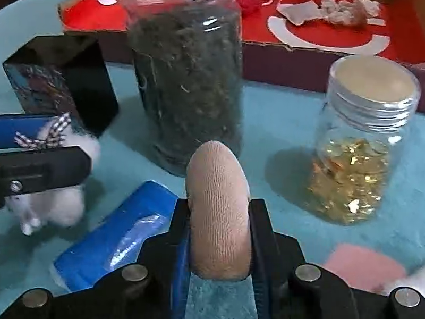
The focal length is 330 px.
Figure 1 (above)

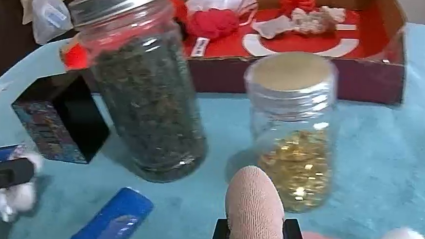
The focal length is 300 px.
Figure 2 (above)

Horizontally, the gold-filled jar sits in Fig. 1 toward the right.
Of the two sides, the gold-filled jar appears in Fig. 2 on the right.
